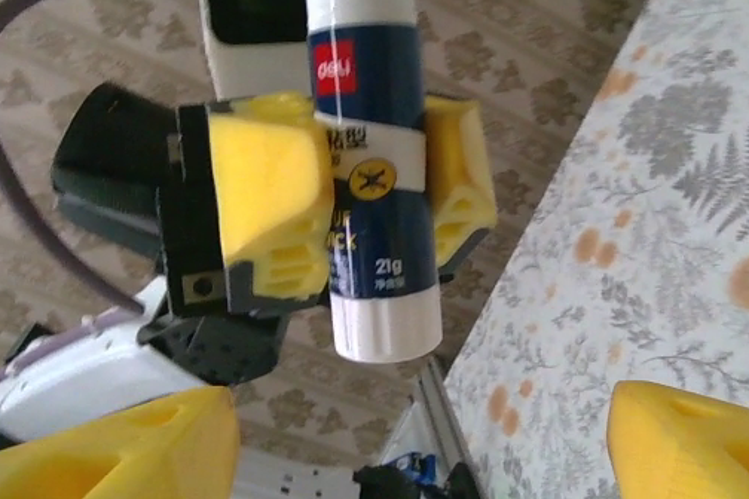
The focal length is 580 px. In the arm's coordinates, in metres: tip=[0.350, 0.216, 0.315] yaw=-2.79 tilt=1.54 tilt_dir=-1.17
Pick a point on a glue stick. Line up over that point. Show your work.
Glue stick: at (367, 175)
Spot straight below the gripper: right of the image
Error right in the image: about 0.014 m, after correcting for the viewing angle (in raw pixels, the point is left of the landing spot)
Error up in the image: about 0.041 m
Image right, in the arm's axes = (cos(yaw), sin(yaw)) = (cos(-2.79), sin(-2.79)) = (-0.939, -0.344)
Image up, in the arm's axes = (-sin(yaw), cos(yaw)) = (0.344, -0.939)
Move = error right * image right + error up * image up = 0.014 * (-0.939, -0.344) + 0.041 * (0.344, -0.939) = (0.001, -0.043) m
Target = tip + move = (0.350, 0.216) + (0.001, -0.043) = (0.351, 0.173) m
Distance to move = sqrt(0.001^2 + (-0.043)^2) = 0.043 m
Lined up already (within 0.02 m)? 0.043 >= 0.02, so no
